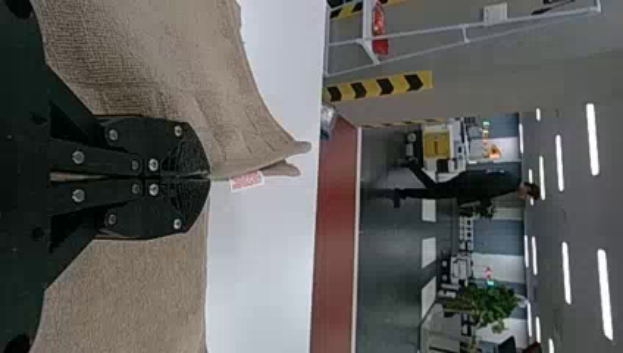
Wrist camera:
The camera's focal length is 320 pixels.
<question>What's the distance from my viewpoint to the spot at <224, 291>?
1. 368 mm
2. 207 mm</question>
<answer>1</answer>
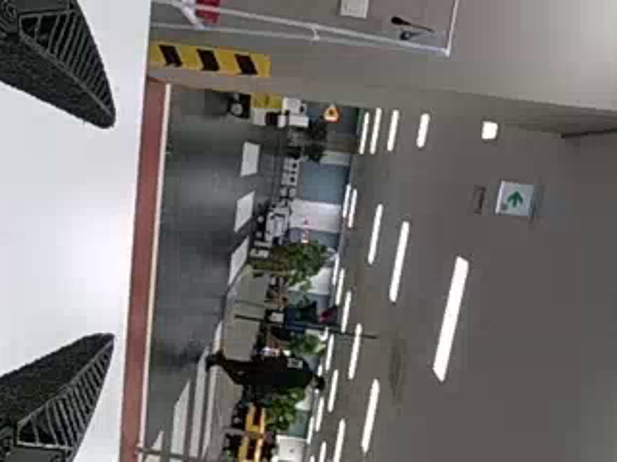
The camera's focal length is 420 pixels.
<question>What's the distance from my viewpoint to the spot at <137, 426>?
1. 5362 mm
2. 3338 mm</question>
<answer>2</answer>
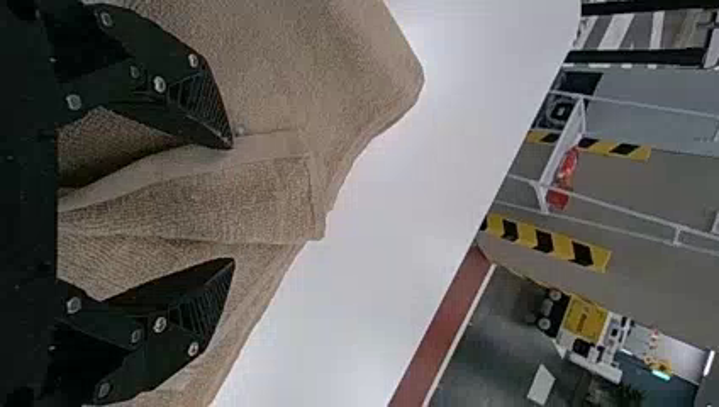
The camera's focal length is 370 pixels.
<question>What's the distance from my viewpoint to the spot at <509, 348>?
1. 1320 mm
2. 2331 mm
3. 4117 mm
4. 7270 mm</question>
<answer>3</answer>
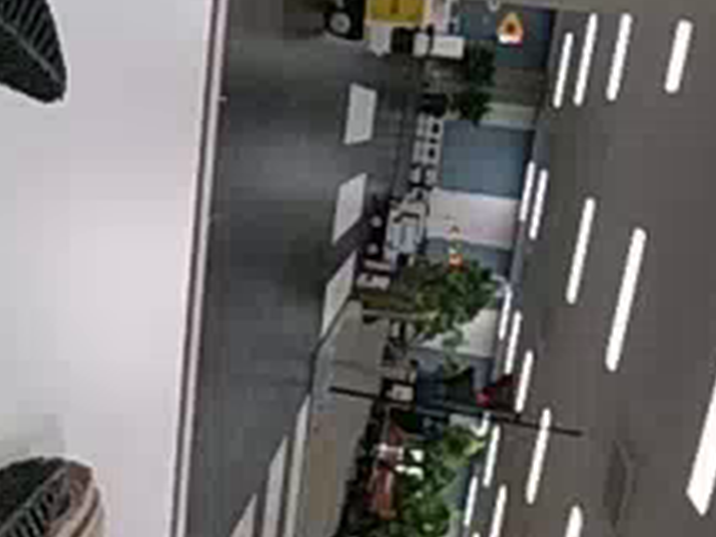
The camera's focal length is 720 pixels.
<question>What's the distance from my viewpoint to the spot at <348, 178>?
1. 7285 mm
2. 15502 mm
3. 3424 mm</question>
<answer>1</answer>
